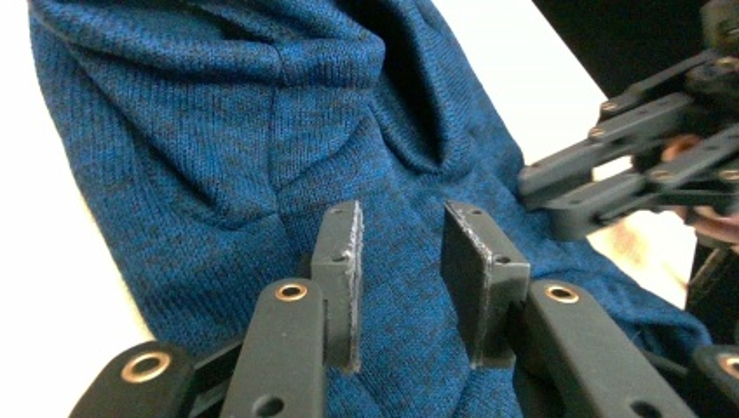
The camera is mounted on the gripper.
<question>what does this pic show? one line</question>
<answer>Two grey grippers at a piece of blue knit fabric on a white surface.</answer>
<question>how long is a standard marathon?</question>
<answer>About 42.2 km</answer>
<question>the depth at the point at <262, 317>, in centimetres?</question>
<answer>about 6.3 cm</answer>
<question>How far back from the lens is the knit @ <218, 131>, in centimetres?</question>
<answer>about 9.6 cm</answer>
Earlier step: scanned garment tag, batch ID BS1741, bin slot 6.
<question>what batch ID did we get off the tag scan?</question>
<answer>BS1741</answer>
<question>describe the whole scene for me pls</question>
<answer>A dark blue knit garment or cloth lies bunched up on a white surface, with a gripper's two grey jaws open over it. A second grey gripper reaches in from the right, with part of a hand visible behind it. The background at the top right is black.</answer>
